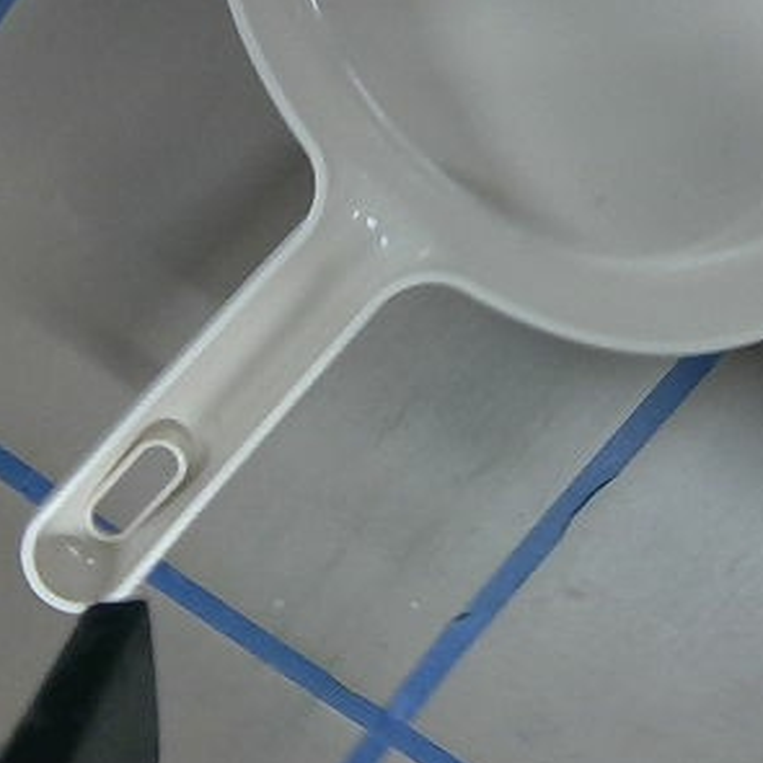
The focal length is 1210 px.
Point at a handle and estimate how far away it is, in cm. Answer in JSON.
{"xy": [215, 402], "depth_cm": 31.3}
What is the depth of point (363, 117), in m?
0.362
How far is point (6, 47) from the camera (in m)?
0.368
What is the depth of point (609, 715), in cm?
42.1
